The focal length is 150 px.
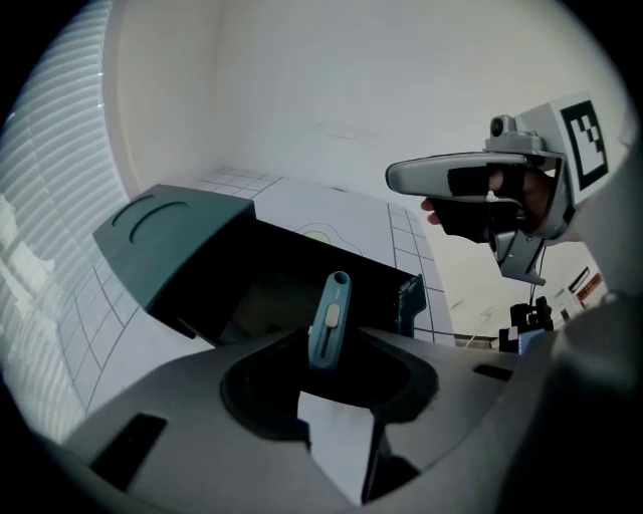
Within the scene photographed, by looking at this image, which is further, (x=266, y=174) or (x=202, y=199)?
(x=266, y=174)

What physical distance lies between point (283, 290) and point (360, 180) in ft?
1.04

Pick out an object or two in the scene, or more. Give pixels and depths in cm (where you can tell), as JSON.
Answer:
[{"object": "open box", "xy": [285, 266], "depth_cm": 18.4}, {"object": "utility knife", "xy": [329, 319]}]

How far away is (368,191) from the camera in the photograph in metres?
0.35

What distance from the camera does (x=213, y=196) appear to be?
156mm

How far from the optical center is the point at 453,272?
1.365ft

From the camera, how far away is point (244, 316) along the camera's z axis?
0.14m

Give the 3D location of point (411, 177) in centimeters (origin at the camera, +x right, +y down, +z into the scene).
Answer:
(6.7, -6.1, 9.8)

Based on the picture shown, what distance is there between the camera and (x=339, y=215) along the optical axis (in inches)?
11.11

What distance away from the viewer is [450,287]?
1.509 ft

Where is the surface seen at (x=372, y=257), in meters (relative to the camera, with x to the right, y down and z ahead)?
(0.073, 0.001, 0.220)

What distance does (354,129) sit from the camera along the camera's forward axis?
0.27 m

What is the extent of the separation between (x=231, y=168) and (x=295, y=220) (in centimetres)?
34.0

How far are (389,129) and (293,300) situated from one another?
375mm

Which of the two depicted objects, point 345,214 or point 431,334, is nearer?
point 431,334

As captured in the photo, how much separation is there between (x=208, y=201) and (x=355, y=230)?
0.22 metres

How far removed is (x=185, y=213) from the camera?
0.13 metres

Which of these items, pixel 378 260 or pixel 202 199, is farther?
pixel 378 260
